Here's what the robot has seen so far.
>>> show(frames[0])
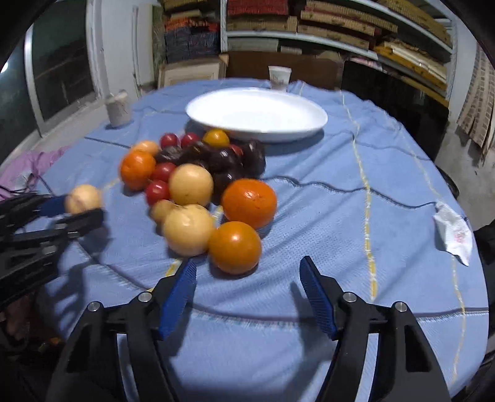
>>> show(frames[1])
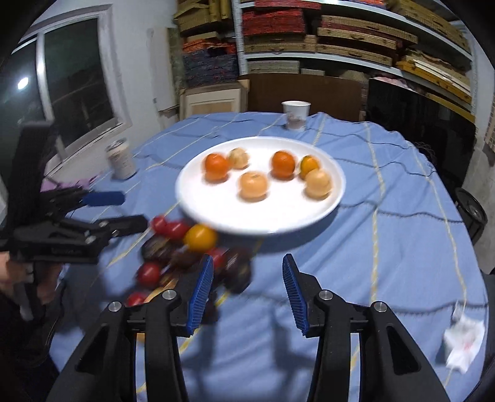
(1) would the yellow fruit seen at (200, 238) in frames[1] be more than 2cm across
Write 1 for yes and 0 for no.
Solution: 1
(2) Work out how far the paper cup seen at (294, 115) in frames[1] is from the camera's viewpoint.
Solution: About 46.7cm from the camera.
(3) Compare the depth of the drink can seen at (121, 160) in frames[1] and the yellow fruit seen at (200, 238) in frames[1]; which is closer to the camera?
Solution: The yellow fruit sits closer.
